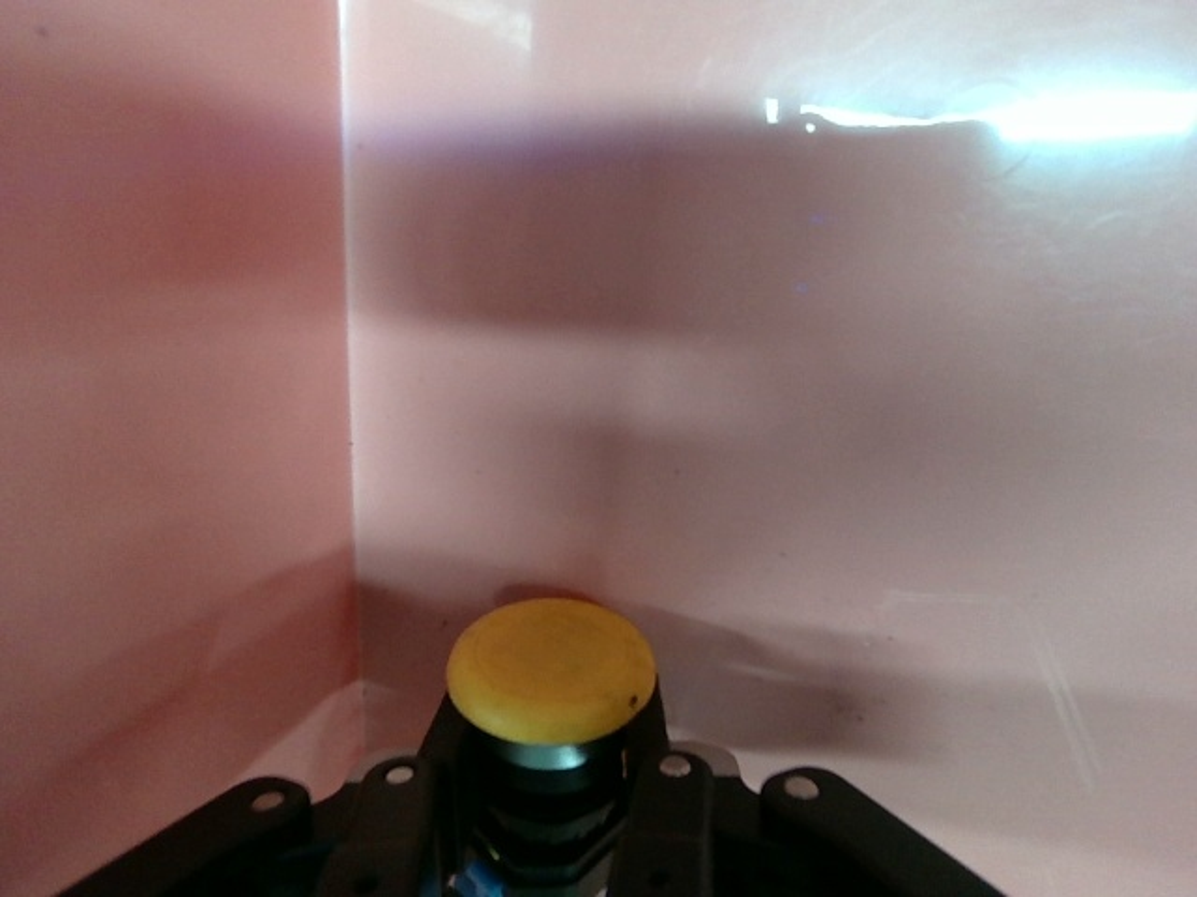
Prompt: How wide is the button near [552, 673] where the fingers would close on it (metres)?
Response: Close to 0.039m.

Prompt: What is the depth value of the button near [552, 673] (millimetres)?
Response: Approximately 132mm.

